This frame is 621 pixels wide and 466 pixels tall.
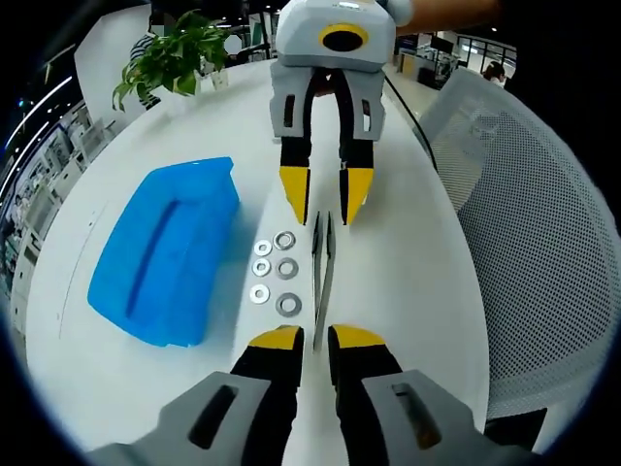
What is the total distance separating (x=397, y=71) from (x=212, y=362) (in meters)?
6.221

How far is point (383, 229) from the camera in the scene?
18.1cm

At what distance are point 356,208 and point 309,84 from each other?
0.334 feet

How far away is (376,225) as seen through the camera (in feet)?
0.605

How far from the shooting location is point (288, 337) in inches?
3.82

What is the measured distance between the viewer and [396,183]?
0.217 m

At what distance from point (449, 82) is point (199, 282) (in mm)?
427

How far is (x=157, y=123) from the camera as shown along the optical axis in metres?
0.461

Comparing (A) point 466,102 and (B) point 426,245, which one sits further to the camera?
(A) point 466,102

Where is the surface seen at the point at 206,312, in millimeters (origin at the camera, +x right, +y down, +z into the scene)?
(-87, 62, 138)

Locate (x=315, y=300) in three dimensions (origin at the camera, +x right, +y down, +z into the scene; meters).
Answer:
(0.001, 0.049, 0.147)

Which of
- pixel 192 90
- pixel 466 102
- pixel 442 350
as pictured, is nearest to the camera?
pixel 442 350

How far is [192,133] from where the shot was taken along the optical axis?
0.340 m

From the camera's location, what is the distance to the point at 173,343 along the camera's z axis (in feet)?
0.311

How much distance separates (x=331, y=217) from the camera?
192 millimetres

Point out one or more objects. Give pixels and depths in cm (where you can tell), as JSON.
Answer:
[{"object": "grey mesh chair", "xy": [543, 243]}, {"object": "tweezers", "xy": [320, 284], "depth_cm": 15.4}]

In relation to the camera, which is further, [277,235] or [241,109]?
[241,109]

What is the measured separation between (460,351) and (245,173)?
291mm
